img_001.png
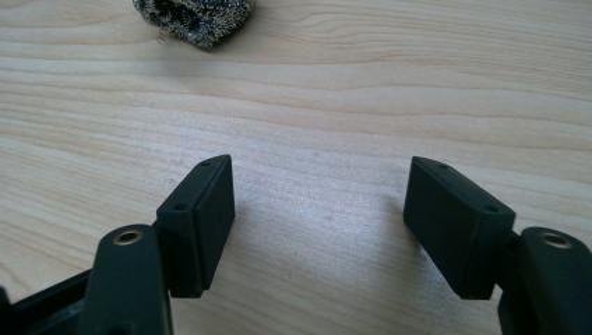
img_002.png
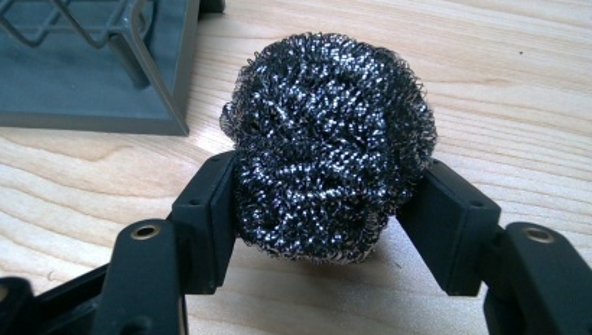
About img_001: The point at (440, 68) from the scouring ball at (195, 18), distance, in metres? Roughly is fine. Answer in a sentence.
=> A straight line from the point at (440, 68) to the scouring ball at (195, 18) would be 0.11 meters long.
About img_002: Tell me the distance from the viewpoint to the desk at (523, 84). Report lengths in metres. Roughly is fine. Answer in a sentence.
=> Relative to the camera, the desk at (523, 84) sits at a depth of 0.15 meters.
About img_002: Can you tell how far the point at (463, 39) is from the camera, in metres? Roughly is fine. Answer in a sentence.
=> The image puts the point at (463, 39) at a depth of 0.17 meters.
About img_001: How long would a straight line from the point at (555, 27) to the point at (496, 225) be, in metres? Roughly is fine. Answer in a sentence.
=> In the real scene, the point at (555, 27) and the point at (496, 225) are separated by 0.16 meters, point to point.
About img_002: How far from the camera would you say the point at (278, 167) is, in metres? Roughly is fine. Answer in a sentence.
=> Looking through the camera, the point at (278, 167) is about 0.08 meters away.
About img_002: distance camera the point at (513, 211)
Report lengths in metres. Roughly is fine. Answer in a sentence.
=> From where the picture was taken, the point at (513, 211) is about 0.12 meters away.
